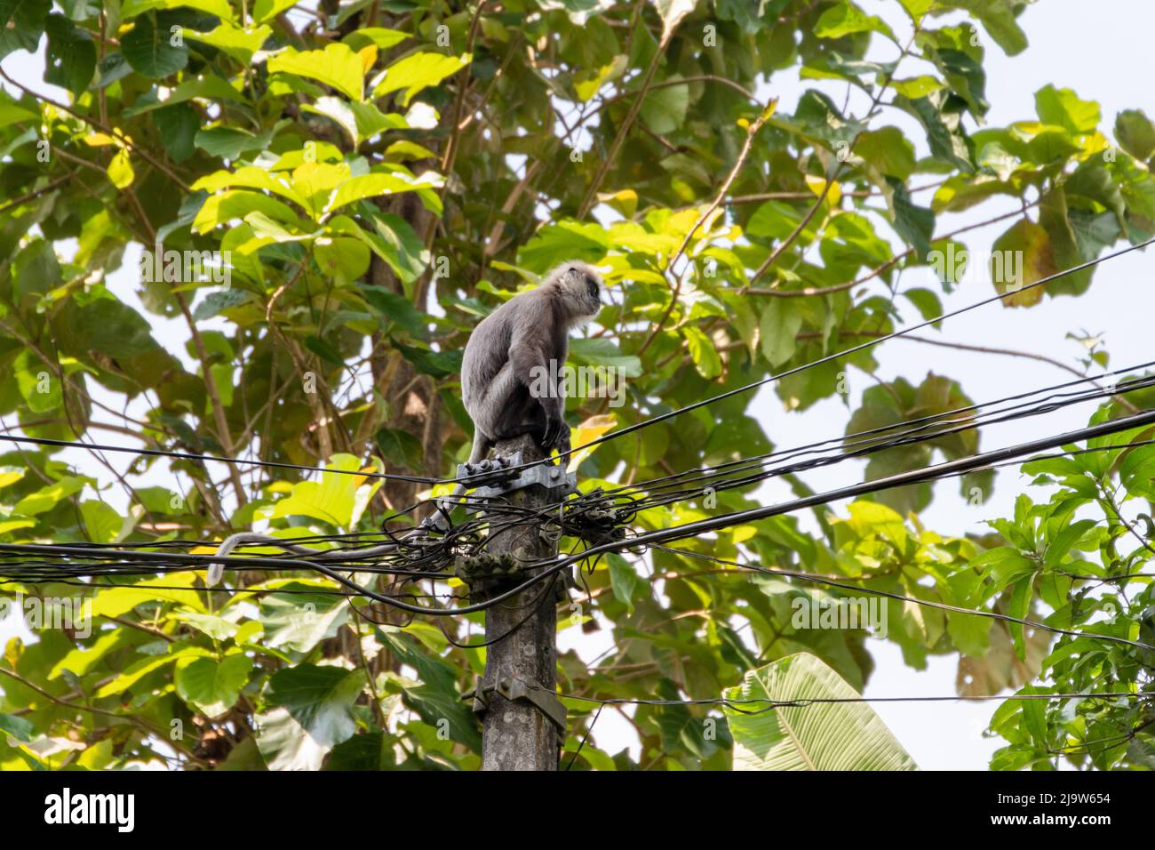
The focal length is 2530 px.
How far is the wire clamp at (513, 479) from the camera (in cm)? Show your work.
Edge pixels: (457, 485), (575, 477)
True span ≈ 37.2 cm
Span in pixels = √((575 - 457)² + (485 - 477)²) = 118 px
Depth = focal length × true span / span in pixels = 2530 × 37.2 / 118 = 797.6 cm
